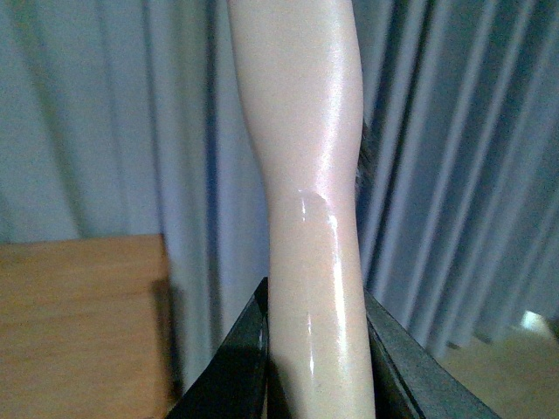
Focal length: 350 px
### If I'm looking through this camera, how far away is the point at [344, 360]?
~7.1 cm.

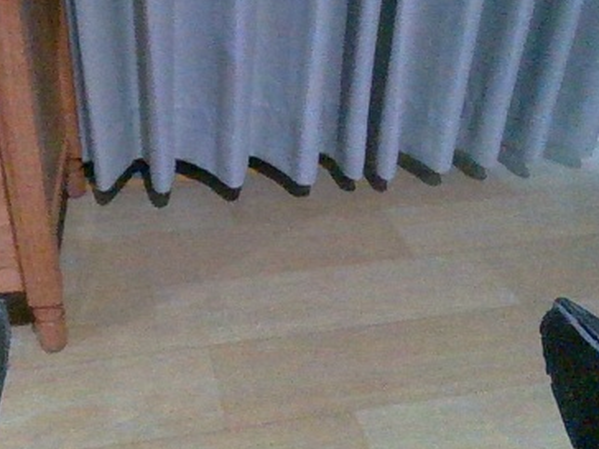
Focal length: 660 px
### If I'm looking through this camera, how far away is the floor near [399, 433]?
~80.1 cm.

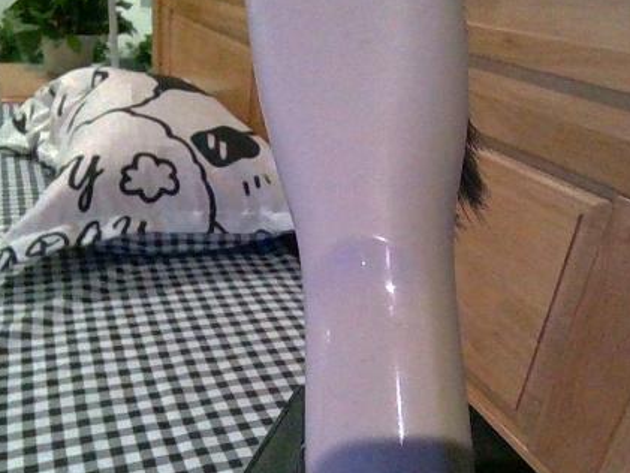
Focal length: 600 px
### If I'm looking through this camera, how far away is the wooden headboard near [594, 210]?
~49.3 cm.

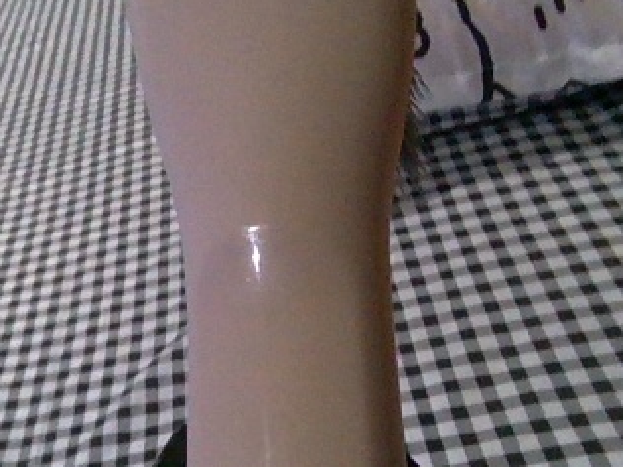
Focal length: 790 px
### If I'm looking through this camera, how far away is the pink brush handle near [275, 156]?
~8.9 cm.

